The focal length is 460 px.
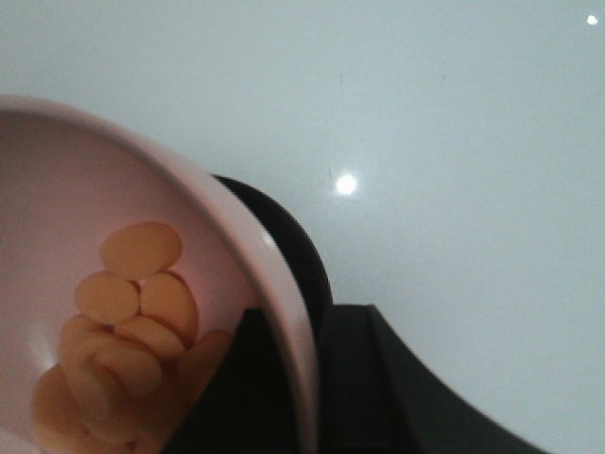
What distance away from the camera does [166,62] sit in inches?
16.69

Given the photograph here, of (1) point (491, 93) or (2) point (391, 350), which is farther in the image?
(1) point (491, 93)

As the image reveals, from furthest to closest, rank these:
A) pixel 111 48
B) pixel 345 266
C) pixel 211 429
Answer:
pixel 111 48 > pixel 345 266 > pixel 211 429

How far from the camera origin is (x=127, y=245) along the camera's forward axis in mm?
146

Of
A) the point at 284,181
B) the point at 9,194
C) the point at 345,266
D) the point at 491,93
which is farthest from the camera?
the point at 491,93

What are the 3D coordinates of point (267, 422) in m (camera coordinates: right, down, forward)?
(-0.007, 0.034, 0.078)

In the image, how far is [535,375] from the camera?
0.973 ft

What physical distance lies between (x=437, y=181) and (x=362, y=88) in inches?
4.21

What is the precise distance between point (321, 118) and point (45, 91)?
0.25 meters

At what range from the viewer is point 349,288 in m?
0.33

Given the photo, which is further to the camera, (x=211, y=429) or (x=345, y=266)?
(x=345, y=266)

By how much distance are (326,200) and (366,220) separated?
0.115ft

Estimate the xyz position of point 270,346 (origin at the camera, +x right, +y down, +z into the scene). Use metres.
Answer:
(-0.007, 0.027, 0.098)

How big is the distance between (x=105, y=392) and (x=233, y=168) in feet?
0.82

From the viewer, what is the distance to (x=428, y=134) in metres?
0.38

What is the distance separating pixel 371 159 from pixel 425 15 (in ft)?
0.53

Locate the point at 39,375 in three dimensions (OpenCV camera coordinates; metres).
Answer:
(-0.088, 0.053, 0.155)

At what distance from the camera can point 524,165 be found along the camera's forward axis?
0.36 m

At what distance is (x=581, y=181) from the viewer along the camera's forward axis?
0.35 meters

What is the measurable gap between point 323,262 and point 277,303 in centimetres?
22.8

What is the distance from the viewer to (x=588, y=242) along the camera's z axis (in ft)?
1.09

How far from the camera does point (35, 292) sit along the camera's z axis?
0.16 metres

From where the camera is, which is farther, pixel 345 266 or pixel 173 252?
pixel 345 266
